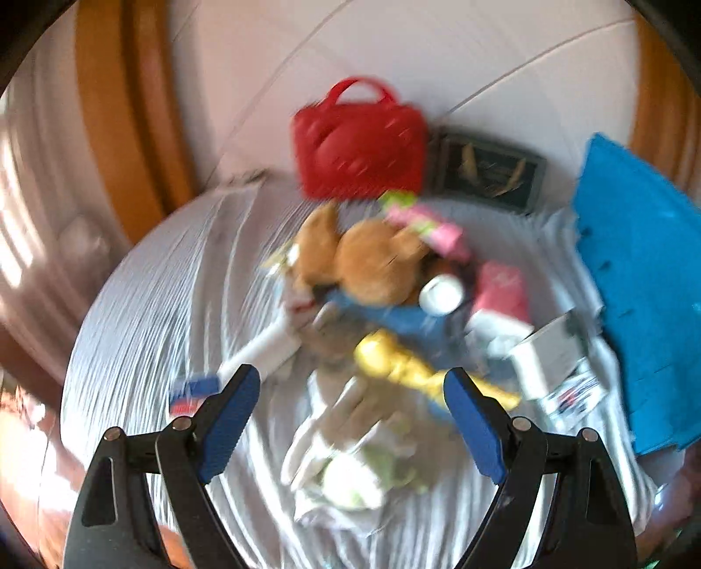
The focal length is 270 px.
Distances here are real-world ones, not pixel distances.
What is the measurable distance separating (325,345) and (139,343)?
0.32 meters

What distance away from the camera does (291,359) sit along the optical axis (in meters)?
0.32

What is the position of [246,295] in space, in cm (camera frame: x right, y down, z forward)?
(-16.4, 0.1, 40.5)

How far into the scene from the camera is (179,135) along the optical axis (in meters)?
0.59

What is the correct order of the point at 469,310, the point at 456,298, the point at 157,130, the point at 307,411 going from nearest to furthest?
the point at 307,411, the point at 456,298, the point at 469,310, the point at 157,130

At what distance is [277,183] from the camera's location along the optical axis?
69.5cm

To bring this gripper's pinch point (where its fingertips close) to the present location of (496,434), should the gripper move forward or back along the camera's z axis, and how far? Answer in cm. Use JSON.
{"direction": "back", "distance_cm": 6.4}

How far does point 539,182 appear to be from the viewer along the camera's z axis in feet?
1.64

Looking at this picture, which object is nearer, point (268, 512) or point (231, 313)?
point (268, 512)

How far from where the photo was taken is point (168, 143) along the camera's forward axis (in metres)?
0.56

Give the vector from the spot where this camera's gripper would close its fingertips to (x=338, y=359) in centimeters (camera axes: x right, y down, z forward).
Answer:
(-1.3, 4.4, 19.4)

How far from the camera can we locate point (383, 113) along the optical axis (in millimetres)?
443

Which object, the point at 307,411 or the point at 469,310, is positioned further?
the point at 469,310

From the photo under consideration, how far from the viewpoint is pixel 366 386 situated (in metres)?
0.30

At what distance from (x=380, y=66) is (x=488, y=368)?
2.302 ft

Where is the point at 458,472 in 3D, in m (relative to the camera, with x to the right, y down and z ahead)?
(0.115, 0.187, 0.223)

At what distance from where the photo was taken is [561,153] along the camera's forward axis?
1.784 ft

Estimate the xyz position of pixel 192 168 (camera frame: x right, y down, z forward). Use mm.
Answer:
(-513, -413, 702)

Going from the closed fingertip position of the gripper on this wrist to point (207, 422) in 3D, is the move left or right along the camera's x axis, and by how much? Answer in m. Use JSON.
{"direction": "left", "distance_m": 0.045}

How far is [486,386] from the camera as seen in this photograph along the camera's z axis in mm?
230

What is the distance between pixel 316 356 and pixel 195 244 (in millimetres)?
398

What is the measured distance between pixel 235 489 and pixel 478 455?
260 mm

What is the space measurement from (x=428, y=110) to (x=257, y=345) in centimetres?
68.3

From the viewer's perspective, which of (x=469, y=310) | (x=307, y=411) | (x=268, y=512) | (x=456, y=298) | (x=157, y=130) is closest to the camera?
(x=268, y=512)

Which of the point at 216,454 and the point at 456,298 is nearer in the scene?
the point at 216,454

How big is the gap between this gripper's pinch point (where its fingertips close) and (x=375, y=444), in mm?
139

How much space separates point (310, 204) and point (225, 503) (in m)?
0.58
